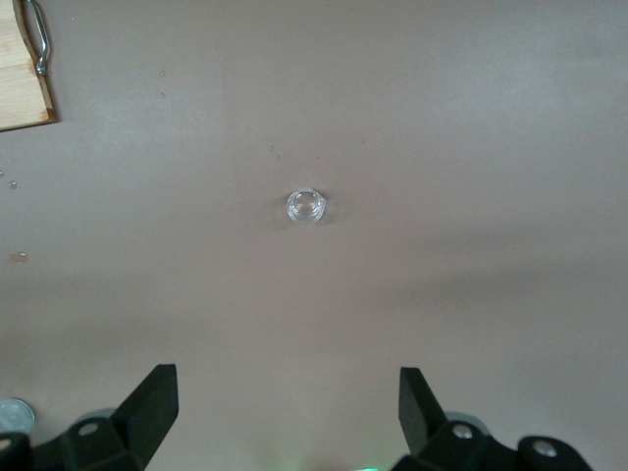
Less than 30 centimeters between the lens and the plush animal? I don't see a plush animal.
the depth at pixel <301, 146>? 54.1 centimeters.
Estimate depth: pixel <187, 337>. 60.1 centimeters.
Find a wooden cutting board. Give the pixel, then the depth in cm. <25, 69>, 50.4 centimeters
